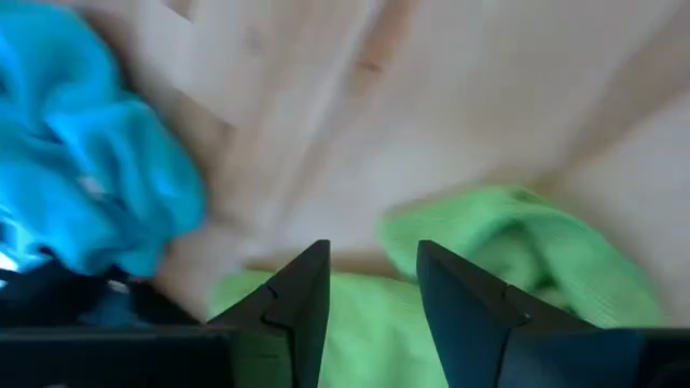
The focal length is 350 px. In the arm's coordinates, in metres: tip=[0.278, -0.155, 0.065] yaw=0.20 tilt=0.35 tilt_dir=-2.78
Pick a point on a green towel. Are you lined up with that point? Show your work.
Green towel: at (494, 224)
Going straight down, the gripper lands at: (419, 178)
Offset right in the picture ≈ 0.035 m
Offset up in the picture ≈ -0.007 m
Picture right, in the arm's axes = (cos(yaw), sin(yaw)) = (cos(0.20), sin(0.20)) = (0.980, 0.199)
Picture up, in the arm's axes = (-sin(yaw), cos(yaw)) = (-0.199, 0.980)
Move = offset right × picture right + offset up × picture up = 0.035 × (0.980, 0.199) + (-0.007) × (-0.199, 0.980) = (0.036, 0.000) m
Target = tip + move = (0.278, -0.155) + (0.036, 0.000) = (0.314, -0.155) m
Distance to move = √(0.036² + 0.000²) = 0.036 m
Lined up (within 0.02 m)? 0.036 ≥ 0.02, so no
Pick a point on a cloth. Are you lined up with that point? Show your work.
Cloth: at (101, 188)
Going straight down, the gripper lands at: (419, 178)
Offset right in the picture ≈ -0.200 m
Offset up in the picture ≈ -0.022 m
Picture right, in the arm's axes = (cos(yaw), sin(yaw)) = (cos(0.20), sin(0.20)) = (0.980, 0.199)
Picture up, in the arm's axes = (-sin(yaw), cos(yaw)) = (-0.199, 0.980)
Move = offset right × picture right + offset up × picture up = -0.200 × (0.980, 0.199) + (-0.022) × (-0.199, 0.980) = (-0.192, -0.061) m
Target = tip + move = (0.278, -0.155) + (-0.192, -0.061) = (0.086, -0.216) m
Distance to move = √((-0.192)² + (-0.061)²) = 0.201 m
Lined up (within 0.02 m)? 0.201 ≥ 0.02, so no
